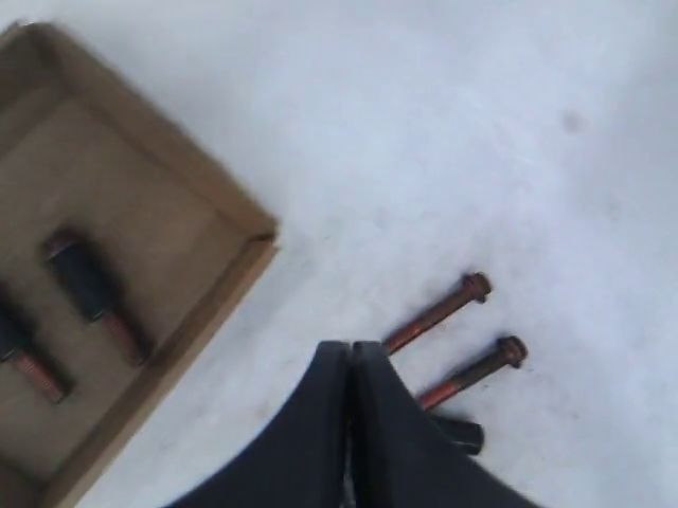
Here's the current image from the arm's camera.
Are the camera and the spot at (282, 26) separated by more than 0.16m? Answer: yes
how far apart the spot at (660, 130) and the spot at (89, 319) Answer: 38.6cm
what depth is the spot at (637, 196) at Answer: 36.5cm
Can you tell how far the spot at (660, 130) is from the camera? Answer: 37.6cm
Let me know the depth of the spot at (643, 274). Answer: 36.2cm
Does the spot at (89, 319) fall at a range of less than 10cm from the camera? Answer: no
